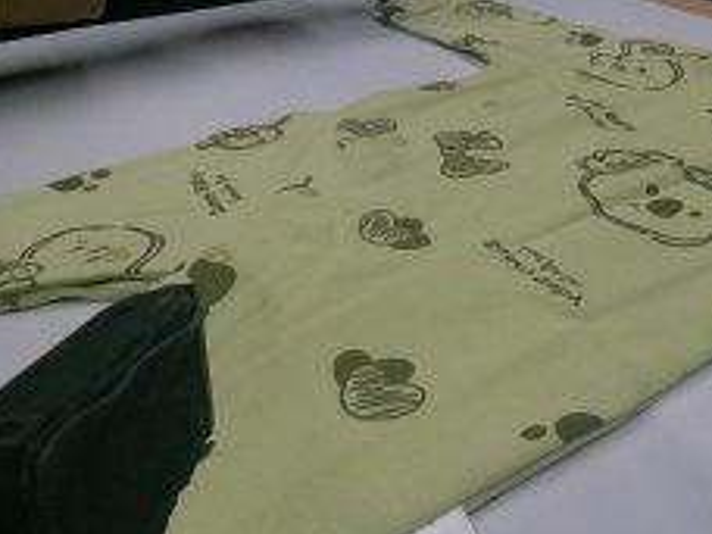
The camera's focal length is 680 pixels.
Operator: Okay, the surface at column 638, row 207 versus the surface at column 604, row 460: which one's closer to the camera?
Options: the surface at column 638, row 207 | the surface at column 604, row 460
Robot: the surface at column 604, row 460
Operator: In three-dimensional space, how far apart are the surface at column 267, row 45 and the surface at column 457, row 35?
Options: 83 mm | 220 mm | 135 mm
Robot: 135 mm
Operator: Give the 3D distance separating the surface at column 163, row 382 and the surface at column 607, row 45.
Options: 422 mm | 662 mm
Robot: 422 mm
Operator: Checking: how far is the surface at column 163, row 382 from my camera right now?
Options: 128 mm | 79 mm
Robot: 79 mm
